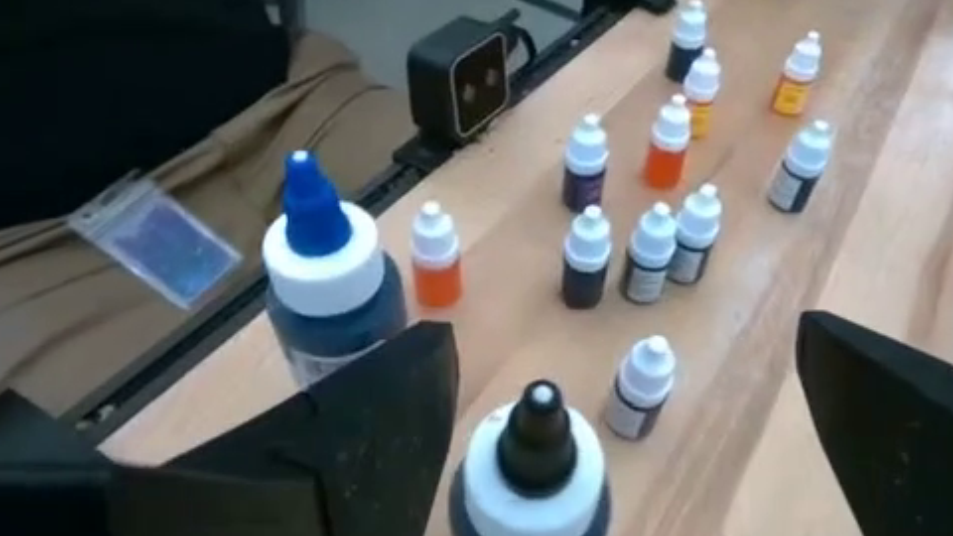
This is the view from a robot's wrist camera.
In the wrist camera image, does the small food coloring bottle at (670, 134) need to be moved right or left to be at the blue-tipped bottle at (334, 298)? left
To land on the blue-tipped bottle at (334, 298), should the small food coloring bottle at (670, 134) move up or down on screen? down
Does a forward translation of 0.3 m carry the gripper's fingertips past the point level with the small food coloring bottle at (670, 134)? Yes
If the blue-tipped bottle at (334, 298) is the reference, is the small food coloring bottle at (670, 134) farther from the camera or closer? farther
